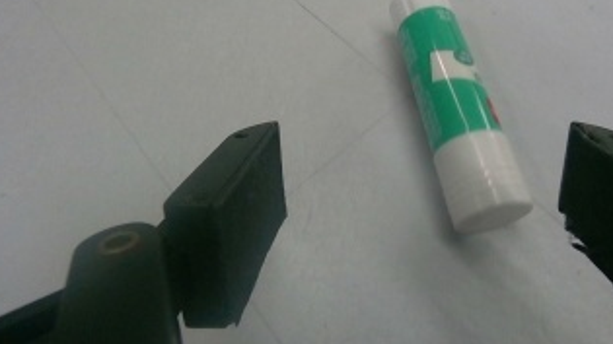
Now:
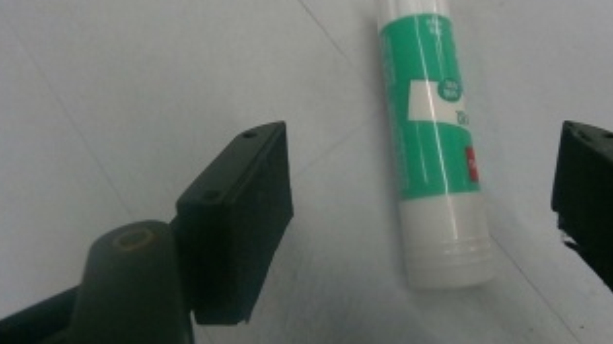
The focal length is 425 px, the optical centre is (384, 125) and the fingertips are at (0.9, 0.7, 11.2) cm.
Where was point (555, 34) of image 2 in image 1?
[543, 30]
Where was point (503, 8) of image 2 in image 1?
[496, 16]
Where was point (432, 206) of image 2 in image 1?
[460, 143]
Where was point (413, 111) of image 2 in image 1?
[436, 74]
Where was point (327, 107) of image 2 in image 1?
[357, 101]
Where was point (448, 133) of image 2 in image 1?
[468, 86]
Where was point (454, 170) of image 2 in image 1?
[474, 113]
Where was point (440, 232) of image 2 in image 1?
[471, 162]
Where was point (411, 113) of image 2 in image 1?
[435, 76]
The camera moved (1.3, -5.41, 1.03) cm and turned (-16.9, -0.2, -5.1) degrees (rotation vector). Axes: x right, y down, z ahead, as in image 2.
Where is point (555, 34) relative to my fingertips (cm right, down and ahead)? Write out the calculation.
In image 1: (543, 30)
Lens distortion: small
Corrected for the turn = (543, 30) rotated by (16.9, 0.2, 5.1) degrees = (578, -98)
Disparity in y = -98 - 34 = -132 px
Pixels from centre = -98 - 125 = -223 px
Depth = (focal length · move down - pixels from centre · move ahead) / disparity = (425 · (-5.41) - (-223) · 1.03) / (-132) = (-2299.25 - (-229.69)) / (-132) = -2069.56 / (-132) = 15.7 cm
Right of the camera = (x - centre x) · depth / focal length = (555 - 384) · 15.7 / 425 = 6.3 cm
Down from the camera = (y - centre y) · depth / focal length = (34 - 125) · 15.7 / 425 = -3.4 cm
Offset = (right, down, depth) - fingertips = (6.3, -3.4, 15.7) - (0.9, 0.7, 11.2) = (5.4, -4.1, 4.5) cm
Between the fingers? no
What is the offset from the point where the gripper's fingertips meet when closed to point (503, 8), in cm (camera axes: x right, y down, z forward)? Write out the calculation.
In image 1: (496, 16)
Lens distortion: small
Corrected for the turn = (496, 16) rotated by (16.9, 0.2, 5.1) degrees = (529, -121)
Disparity in y = -121 - 8 = -129 px
Pixels from centre = -121 - 125 = -246 px
Depth = (focal length · move down - pixels from centre · move ahead) / disparity = (425 · (-5.41) - (-246) · 1.03) / (-129) = (-2299.25 - (-253.38)) / (-129) = -2045.87 / (-129) = 15.9 cm
Right of the camera = (x - centre x) · depth / focal length = (503 - 384) · 15.9 / 425 = 4.5 cm
Down from the camera = (y - centre y) · depth / focal length = (8 - 125) · 15.9 / 425 = -4.4 cm
Offset = (right, down, depth) - fingertips = (4.5, -4.4, 15.9) - (0.9, 0.7, 11.2) = (3.6, -5.1, 4.7) cm
Between the fingers? no
